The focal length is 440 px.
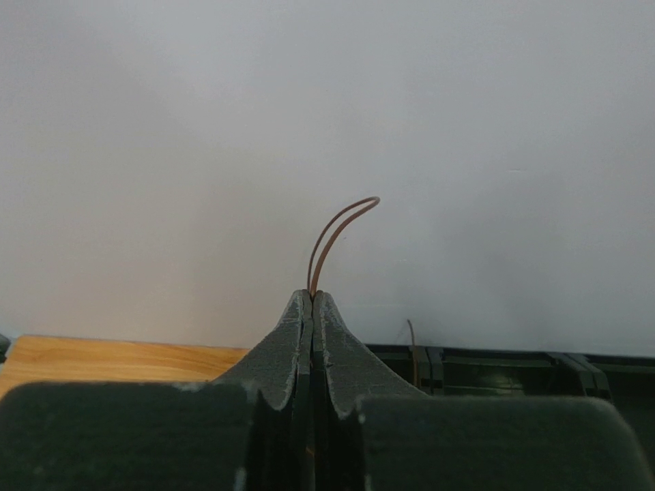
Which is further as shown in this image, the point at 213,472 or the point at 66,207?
the point at 66,207

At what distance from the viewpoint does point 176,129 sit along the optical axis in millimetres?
236

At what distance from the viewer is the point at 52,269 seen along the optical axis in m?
0.373

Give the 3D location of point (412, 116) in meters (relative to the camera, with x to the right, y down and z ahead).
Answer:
(0.041, -0.063, 0.216)

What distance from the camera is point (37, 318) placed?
18.16 inches

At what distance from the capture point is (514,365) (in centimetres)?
39.3

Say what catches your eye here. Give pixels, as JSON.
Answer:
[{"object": "doubled brownish strand", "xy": [338, 230]}]

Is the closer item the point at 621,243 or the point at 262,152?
the point at 262,152

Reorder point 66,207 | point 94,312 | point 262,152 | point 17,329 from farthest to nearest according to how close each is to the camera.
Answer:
point 17,329
point 94,312
point 66,207
point 262,152

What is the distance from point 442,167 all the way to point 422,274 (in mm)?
106

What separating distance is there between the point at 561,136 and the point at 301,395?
20.3 centimetres

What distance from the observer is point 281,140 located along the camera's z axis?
0.236 m

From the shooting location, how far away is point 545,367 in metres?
0.387

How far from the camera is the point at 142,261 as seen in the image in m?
0.348

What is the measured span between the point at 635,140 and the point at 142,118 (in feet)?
0.811

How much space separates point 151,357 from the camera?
18.54 inches

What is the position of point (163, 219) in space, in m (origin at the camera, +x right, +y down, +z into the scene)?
(-0.113, -0.018, 0.300)

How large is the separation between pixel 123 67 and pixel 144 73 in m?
0.010
